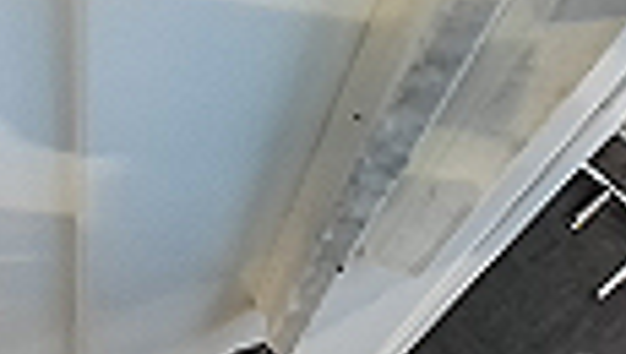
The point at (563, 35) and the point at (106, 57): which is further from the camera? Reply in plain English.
It would be the point at (563, 35).
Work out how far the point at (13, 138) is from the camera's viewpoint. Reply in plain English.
9.0 centimetres.
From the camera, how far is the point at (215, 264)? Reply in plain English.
Depth: 17.1 centimetres.
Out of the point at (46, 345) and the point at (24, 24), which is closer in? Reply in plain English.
That would be the point at (24, 24).
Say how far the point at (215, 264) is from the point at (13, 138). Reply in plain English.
They're about 9.1 centimetres apart.
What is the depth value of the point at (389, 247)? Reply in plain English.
About 23.1 centimetres from the camera.
